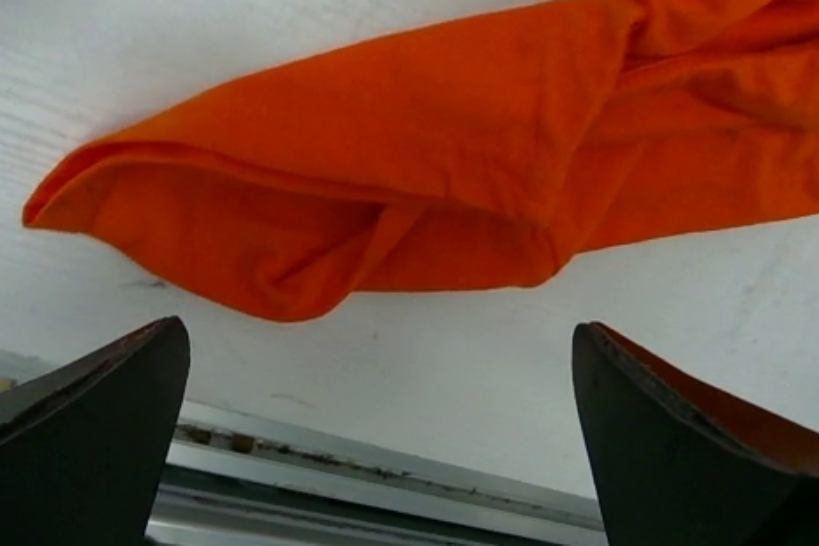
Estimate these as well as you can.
Question: Along the direction of approach, how far does the orange cloth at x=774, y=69 lie ahead of the tips? Roughly is fine.
Answer: approximately 8 centimeters

Question: Side offset from my fingertips to the orange cloth? Roughly is fine.
Answer: 11 centimeters to the right

